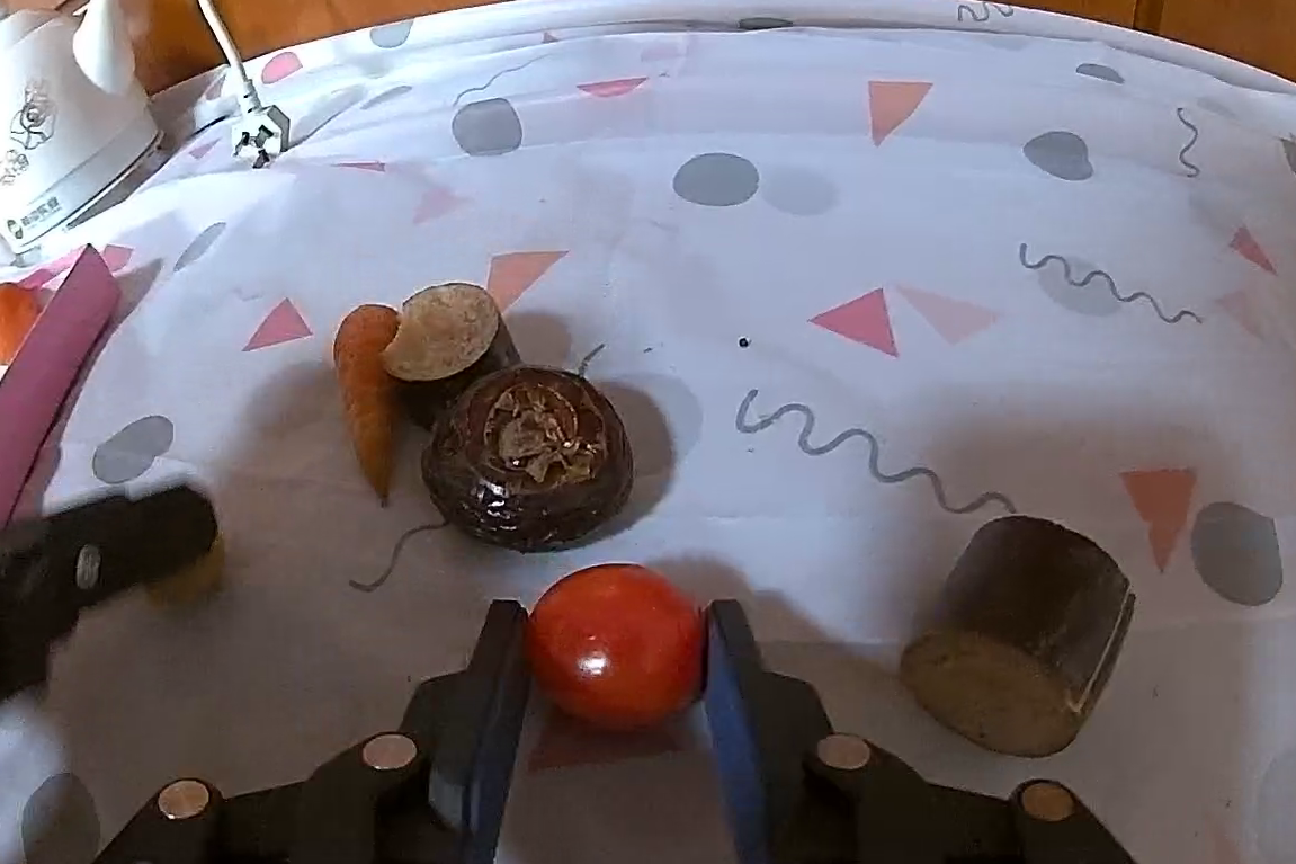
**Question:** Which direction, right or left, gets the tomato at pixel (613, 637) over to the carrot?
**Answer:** left

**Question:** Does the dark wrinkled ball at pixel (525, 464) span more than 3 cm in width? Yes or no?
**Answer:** yes

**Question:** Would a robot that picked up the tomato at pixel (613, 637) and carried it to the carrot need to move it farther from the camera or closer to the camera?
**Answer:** farther

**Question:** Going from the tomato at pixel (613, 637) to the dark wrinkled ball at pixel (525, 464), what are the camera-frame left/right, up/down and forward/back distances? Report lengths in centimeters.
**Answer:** 1.7 to the left, then 2.6 up, then 2.9 forward

